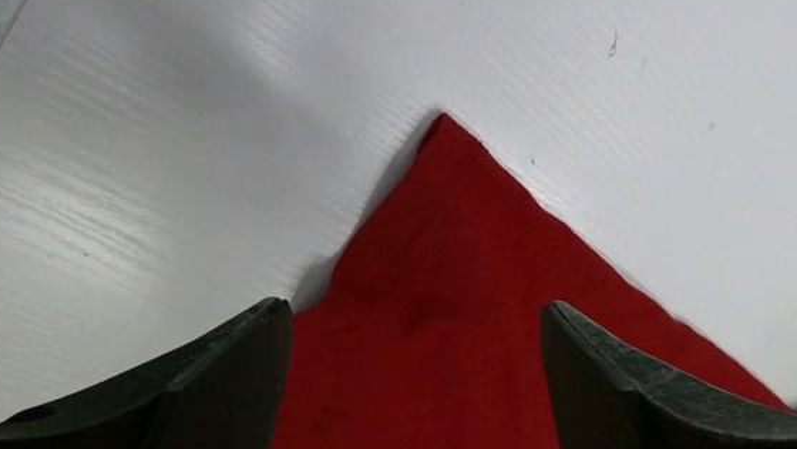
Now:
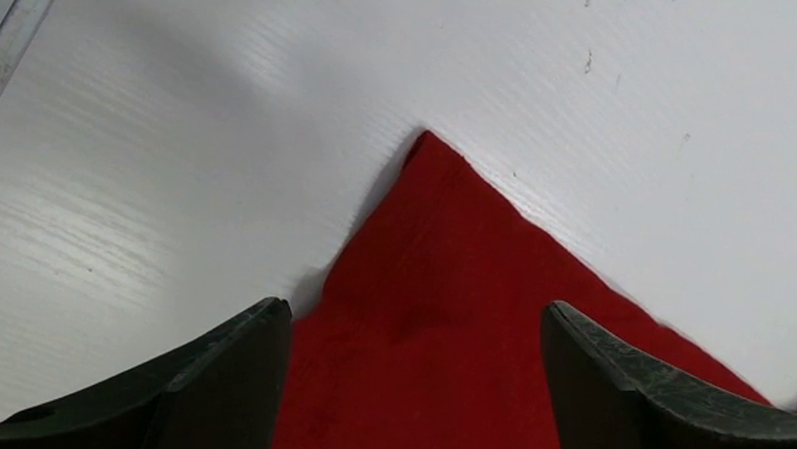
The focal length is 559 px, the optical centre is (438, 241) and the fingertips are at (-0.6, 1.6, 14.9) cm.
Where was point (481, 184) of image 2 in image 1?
[499, 171]
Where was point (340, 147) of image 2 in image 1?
[352, 129]
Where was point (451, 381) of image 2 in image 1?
[461, 375]
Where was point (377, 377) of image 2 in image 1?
[385, 370]
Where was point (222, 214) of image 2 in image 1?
[226, 198]
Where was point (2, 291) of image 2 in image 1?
out of view
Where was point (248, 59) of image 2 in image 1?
[256, 32]
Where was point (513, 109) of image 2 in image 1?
[533, 92]
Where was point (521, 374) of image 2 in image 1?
[533, 368]
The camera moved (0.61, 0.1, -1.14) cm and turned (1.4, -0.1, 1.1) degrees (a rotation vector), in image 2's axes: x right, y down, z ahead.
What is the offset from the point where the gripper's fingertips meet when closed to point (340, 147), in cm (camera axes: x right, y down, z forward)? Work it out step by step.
Match in image 1: (352, 129)
Lens distortion: small
Without the rotation = (352, 129) rotated by (-1.4, 0.1, -1.1) degrees = (351, 145)
Parallax in x = 351 − 340 = 11 px
Pixels from centre = 351 − 438 = -87 px
Depth = (focal length × move right − pixels from centre × move ahead) / parallax = (559 × 0.61 − (-87) × (-1.14)) / 11 = (340.99 − 99.18) / 11 = 241.81 / 11 = 22.0 cm
Right of the camera = (x − centre x) × depth / focal length = (340 − 438) × 22.0 / 559 = -3.9 cm
Down from the camera = (y − centre y) × depth / focal length = (147 − 241) × 22.0 / 559 = -3.7 cm
From the fingertips = (right, down, depth) − fingertips = (-3.9, -3.7, 22.0) − (-0.6, 1.6, 14.9) = (-3.3, -5.3, 7.1) cm
Would the fingertips close on that exact spot? no
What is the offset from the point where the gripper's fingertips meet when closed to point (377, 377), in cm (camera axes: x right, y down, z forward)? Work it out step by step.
Match in image 1: (385, 370)
Lens distortion: small
Without the rotation = (385, 370) rotated by (-1.4, 0.1, -1.1) degrees = (388, 385)
Parallax in x = 388 − 377 = 11 px
Pixels from centre = 388 − 438 = -50 px
Depth = (focal length × move right − pixels from centre × move ahead) / parallax = (559 × 0.61 − (-50) × (-1.14)) / 11 = (340.99 − 57) / 11 = 283.99 / 11 = 25.8 cm
Right of the camera = (x − centre x) × depth / focal length = (377 − 438) × 25.8 / 559 = -2.8 cm
Down from the camera = (y − centre y) × depth / focal length = (377 − 241) × 25.8 / 559 = 6.3 cm
From the fingertips = (right, down, depth) − fingertips = (-2.8, 6.3, 25.8) − (-0.6, 1.6, 14.9) = (-2.2, 4.7, 10.9) cm
Would the fingertips close on that exact spot? no
